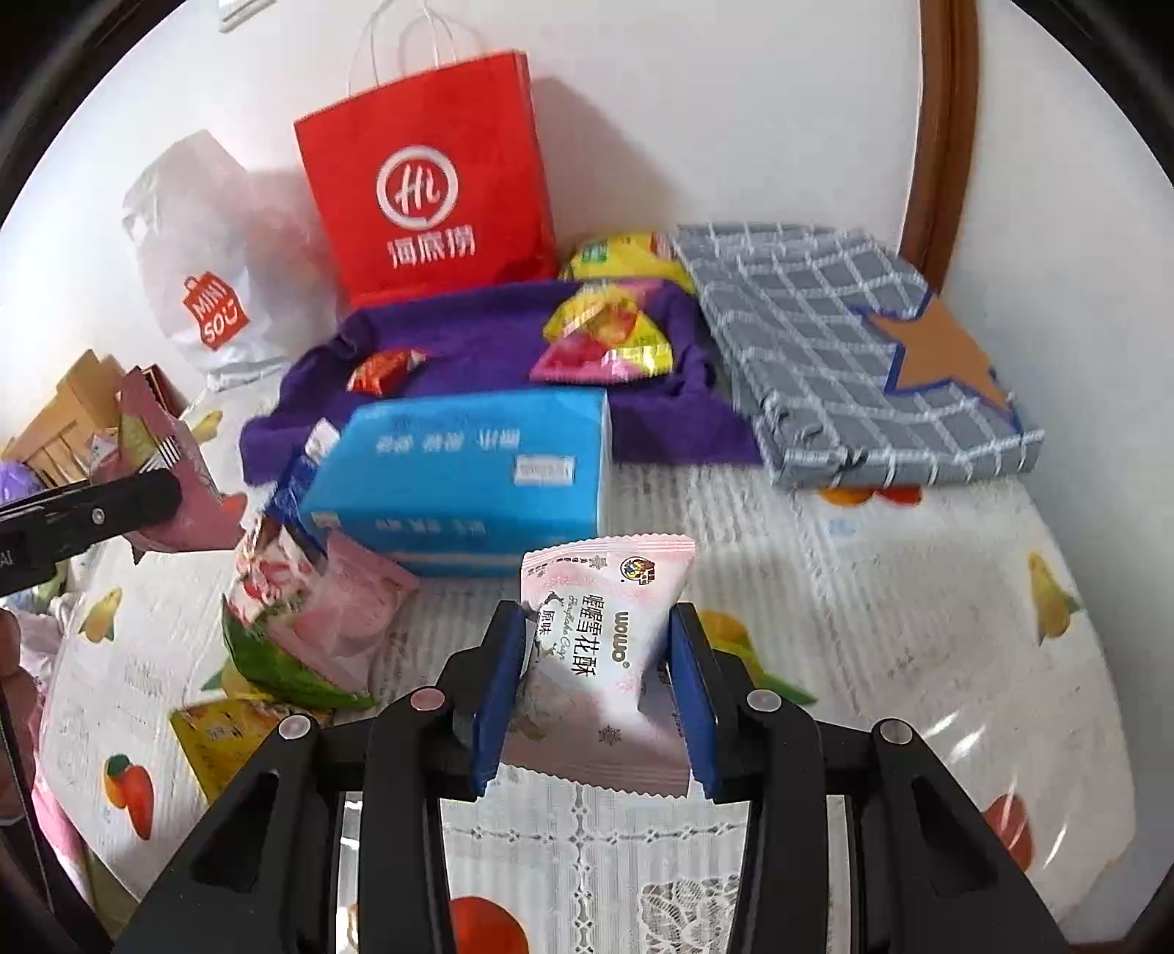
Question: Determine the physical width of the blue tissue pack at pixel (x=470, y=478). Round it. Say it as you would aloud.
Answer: Four inches.

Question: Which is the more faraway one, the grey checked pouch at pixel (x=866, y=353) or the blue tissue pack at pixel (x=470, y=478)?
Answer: The grey checked pouch.

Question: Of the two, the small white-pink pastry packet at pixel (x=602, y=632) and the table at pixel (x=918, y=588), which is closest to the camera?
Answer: The small white-pink pastry packet.

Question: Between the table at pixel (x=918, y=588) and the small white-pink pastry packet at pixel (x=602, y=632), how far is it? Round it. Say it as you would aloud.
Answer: Eight inches.

